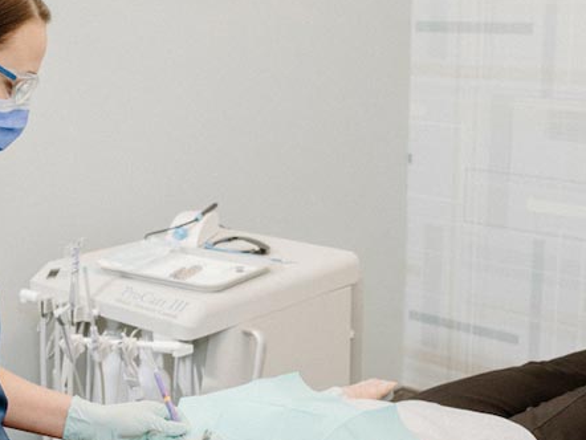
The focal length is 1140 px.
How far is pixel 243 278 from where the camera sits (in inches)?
83.5

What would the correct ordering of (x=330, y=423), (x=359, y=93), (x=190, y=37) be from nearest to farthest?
(x=330, y=423) → (x=190, y=37) → (x=359, y=93)

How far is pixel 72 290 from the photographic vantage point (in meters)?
2.09

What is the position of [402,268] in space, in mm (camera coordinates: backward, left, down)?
(-3262, -312, 139)

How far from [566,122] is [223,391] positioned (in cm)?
142

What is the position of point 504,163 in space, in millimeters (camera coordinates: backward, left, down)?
(-3009, -552, -146)

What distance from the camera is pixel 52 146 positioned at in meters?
2.32

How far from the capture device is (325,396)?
1775 mm

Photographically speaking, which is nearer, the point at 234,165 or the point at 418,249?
the point at 234,165

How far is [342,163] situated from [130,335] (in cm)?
108

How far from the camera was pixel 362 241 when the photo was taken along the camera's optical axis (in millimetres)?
3121

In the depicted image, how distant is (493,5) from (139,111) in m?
1.02

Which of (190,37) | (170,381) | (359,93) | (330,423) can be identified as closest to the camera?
(330,423)

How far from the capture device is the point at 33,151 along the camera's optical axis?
2.29 meters

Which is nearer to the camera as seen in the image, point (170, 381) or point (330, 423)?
point (330, 423)

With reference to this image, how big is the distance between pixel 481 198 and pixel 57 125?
124 cm

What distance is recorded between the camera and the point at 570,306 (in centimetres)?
293

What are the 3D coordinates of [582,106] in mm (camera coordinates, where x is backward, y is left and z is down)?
(-2831, -707, -276)

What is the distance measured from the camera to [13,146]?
224cm

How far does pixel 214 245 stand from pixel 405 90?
3.40 ft

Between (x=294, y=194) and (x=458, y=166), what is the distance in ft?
1.63

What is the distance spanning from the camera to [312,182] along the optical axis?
2.95 metres

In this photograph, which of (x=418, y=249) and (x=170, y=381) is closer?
(x=170, y=381)
